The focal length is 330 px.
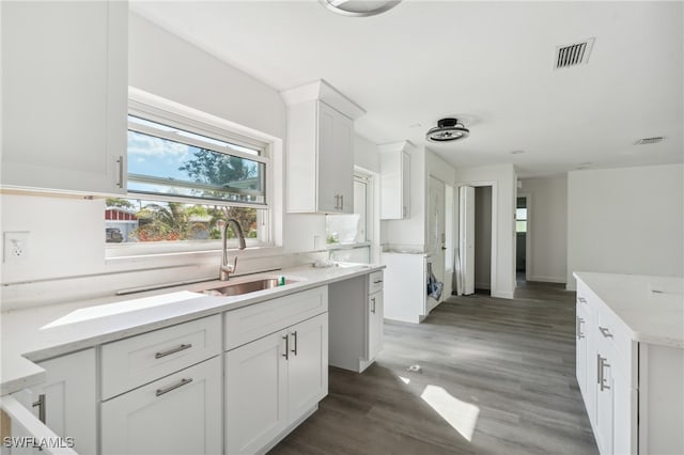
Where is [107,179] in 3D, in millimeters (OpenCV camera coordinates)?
(-936, -190, 1301)

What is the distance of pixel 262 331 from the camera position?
1.73 m

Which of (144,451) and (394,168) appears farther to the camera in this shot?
(394,168)

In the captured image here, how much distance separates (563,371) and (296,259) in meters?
2.58

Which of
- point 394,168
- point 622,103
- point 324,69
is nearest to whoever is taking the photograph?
point 324,69

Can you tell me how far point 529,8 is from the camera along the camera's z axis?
1653 millimetres

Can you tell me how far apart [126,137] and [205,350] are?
3.21 feet

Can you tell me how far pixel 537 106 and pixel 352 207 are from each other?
1935mm

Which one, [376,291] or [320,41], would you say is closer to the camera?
[320,41]

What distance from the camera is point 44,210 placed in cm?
143

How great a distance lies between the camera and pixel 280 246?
2.76 meters

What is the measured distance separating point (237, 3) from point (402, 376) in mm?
2859

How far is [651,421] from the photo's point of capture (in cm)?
115

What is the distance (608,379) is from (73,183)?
2441 mm

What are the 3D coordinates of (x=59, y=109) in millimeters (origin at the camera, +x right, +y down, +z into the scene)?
(-1010, -422, 1164)

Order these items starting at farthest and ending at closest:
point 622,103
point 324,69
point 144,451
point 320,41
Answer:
point 622,103 → point 324,69 → point 320,41 → point 144,451

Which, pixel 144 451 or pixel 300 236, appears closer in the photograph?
pixel 144 451

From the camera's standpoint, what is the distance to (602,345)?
1682 millimetres

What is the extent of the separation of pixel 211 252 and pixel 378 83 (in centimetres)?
177

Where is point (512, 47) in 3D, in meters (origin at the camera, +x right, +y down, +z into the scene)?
(1.05, -1.11, 2.01)

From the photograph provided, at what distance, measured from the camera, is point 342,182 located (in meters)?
3.01

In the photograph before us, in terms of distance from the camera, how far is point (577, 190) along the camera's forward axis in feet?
21.5

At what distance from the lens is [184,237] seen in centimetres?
217
